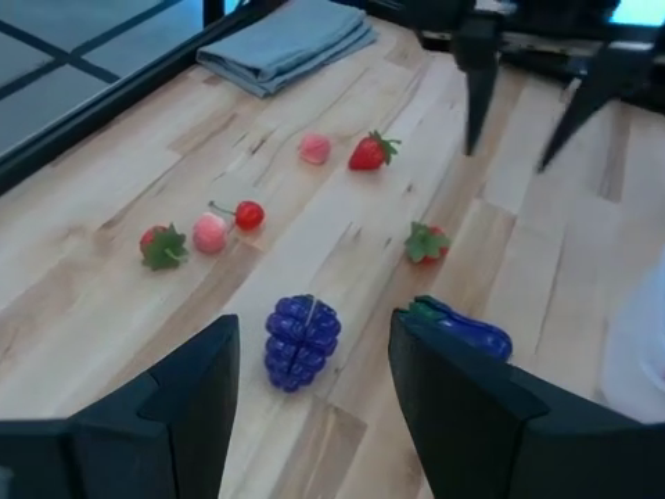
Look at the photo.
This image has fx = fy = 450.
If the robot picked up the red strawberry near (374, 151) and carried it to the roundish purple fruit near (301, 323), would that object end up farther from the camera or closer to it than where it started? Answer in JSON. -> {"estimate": "closer"}
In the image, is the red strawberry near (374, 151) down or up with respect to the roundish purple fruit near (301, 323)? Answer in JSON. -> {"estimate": "up"}
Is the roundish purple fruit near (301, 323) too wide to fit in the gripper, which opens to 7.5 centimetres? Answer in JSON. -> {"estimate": false}
